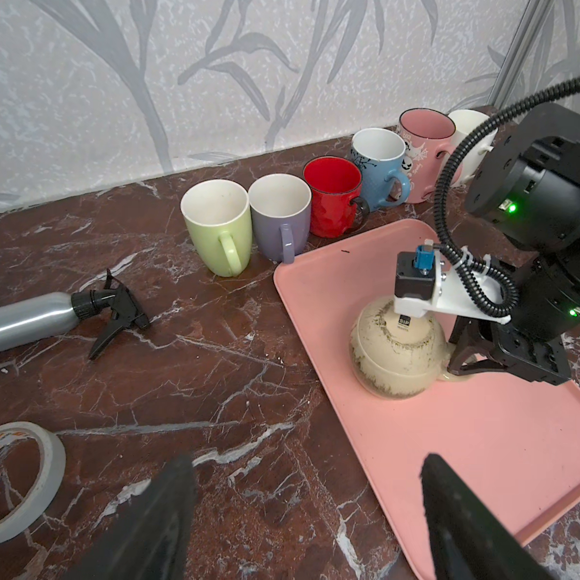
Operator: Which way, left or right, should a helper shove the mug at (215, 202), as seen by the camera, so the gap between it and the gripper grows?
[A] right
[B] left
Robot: B
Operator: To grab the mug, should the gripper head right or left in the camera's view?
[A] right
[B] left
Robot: B
